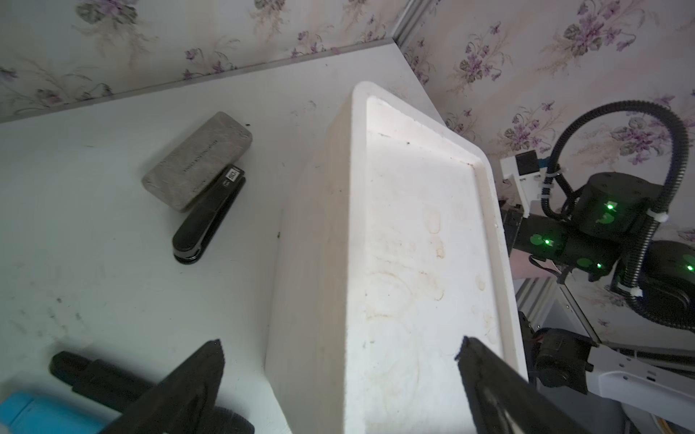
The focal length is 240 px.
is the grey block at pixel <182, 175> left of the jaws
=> yes
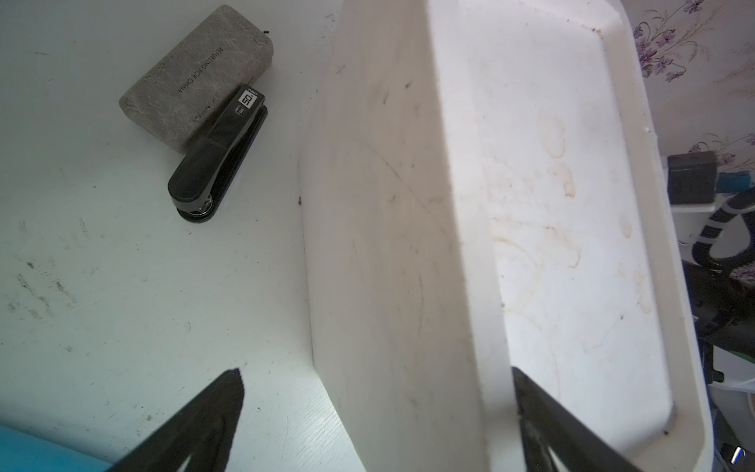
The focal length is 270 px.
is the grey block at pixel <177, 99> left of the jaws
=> yes
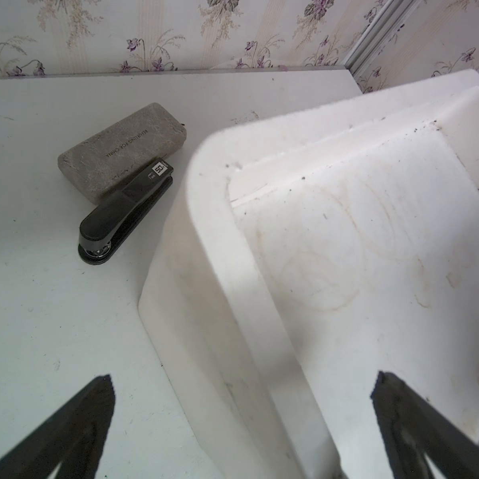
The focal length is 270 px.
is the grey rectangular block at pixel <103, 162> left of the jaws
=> yes
